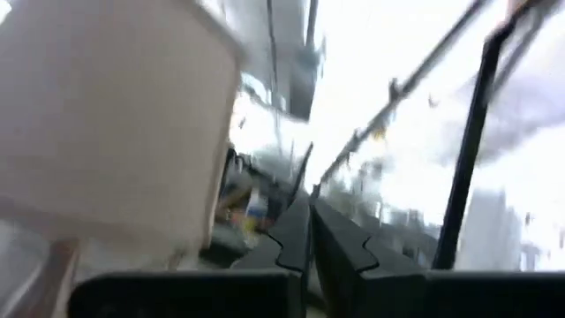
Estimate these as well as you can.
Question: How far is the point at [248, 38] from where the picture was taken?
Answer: Approx. 2985 mm

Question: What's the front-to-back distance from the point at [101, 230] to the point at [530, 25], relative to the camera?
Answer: Approx. 491 mm

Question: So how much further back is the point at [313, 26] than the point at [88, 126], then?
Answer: Approx. 2289 mm

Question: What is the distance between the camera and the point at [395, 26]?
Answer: Approx. 2166 mm

